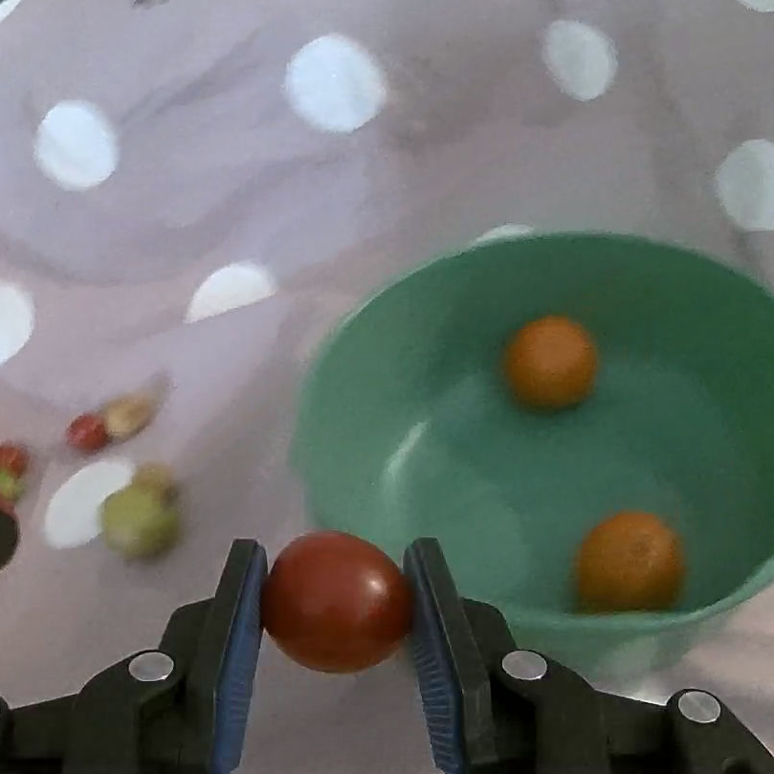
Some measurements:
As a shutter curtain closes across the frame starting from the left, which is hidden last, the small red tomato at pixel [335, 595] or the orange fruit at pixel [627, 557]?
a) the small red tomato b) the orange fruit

b

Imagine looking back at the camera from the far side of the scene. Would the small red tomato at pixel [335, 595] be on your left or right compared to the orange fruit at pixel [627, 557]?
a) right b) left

a

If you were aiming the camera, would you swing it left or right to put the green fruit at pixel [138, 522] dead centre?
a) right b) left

b

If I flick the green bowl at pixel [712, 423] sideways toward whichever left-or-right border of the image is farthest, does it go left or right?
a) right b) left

b

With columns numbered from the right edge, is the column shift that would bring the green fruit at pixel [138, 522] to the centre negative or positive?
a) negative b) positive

a

